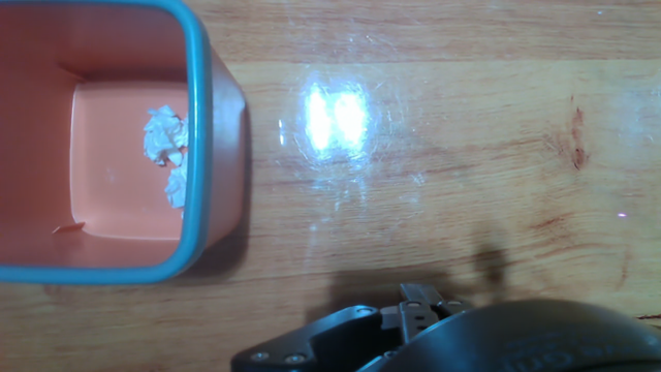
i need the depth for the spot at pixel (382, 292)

~396 mm

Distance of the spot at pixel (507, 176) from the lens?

~395 mm

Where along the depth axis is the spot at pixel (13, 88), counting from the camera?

~325 mm

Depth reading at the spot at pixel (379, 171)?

~396 mm

